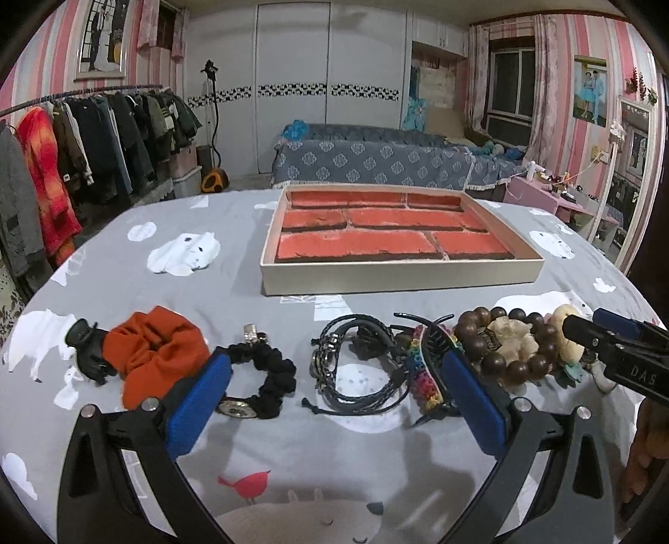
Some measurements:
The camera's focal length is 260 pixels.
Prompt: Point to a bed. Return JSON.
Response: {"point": [376, 159]}

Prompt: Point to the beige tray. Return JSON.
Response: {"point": [402, 285]}

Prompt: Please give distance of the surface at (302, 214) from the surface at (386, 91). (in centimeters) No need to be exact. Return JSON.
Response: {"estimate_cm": 338}

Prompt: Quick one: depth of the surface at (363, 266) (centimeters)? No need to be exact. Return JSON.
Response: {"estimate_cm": 22}

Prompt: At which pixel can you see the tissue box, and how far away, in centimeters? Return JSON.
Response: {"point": null, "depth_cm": null}

